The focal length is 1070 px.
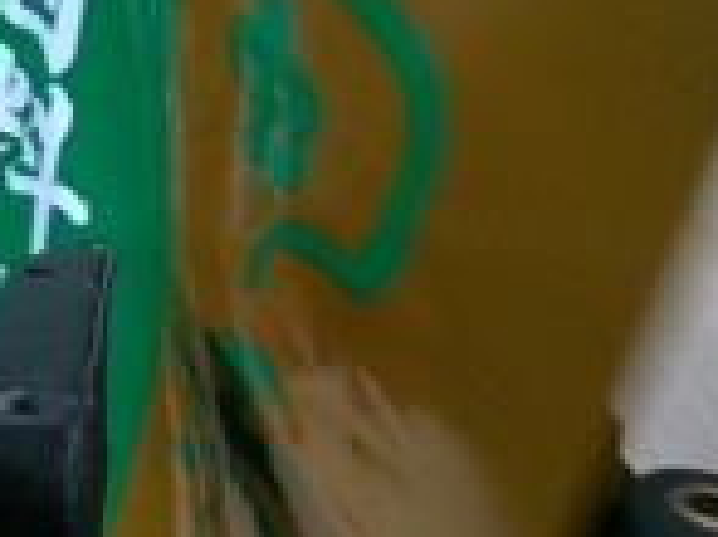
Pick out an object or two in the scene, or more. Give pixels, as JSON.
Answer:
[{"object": "pouch", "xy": [129, 31]}]

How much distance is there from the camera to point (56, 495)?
0.228ft

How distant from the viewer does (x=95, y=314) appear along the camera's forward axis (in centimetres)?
8.6

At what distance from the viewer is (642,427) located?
227 mm

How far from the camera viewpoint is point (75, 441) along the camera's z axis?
7.0 cm
